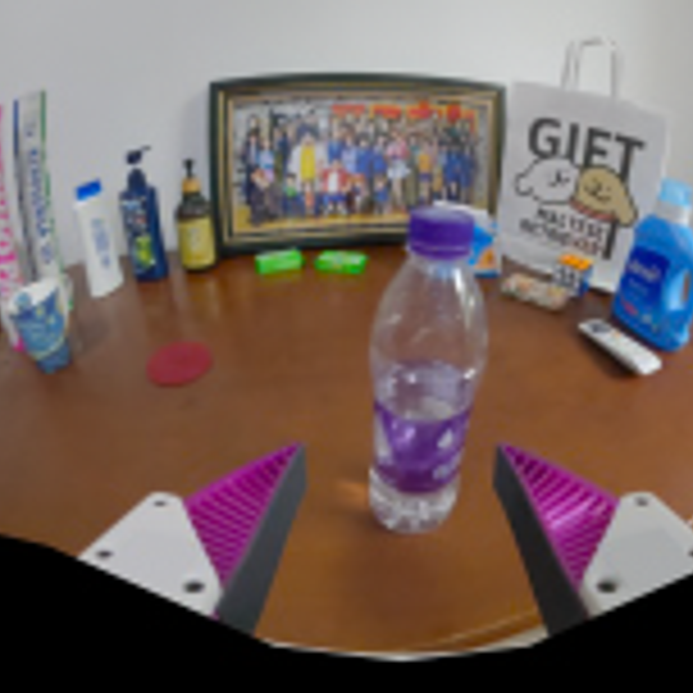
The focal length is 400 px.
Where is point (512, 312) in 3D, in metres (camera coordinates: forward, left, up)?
(0.549, -0.243, 0.047)

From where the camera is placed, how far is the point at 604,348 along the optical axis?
1.503ft

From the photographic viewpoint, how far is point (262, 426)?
0.39m

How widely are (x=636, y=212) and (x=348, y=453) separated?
0.56 metres

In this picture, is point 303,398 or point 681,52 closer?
point 303,398

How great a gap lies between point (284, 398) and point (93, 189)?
0.50 m

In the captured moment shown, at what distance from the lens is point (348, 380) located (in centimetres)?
44.0

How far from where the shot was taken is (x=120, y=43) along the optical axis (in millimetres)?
531

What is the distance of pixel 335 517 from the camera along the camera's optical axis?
0.30 m

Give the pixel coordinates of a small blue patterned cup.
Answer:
[43,321]

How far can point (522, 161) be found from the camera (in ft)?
2.00

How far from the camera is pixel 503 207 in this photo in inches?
26.56

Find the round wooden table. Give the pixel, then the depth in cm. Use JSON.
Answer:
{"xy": [166, 476], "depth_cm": 32.7}

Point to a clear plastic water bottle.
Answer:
[426,385]

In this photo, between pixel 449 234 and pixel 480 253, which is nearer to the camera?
pixel 449 234

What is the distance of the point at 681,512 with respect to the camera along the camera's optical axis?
0.24 m

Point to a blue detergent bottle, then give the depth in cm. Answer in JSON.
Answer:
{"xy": [667, 266], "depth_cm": 40.3}

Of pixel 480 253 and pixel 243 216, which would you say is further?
pixel 243 216

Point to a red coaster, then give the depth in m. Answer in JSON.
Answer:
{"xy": [180, 371], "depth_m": 0.454}

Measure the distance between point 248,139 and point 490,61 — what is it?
0.54 m

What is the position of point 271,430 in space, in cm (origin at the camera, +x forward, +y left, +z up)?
(38.0, 7.5, -8.3)

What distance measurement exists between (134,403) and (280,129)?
546 mm
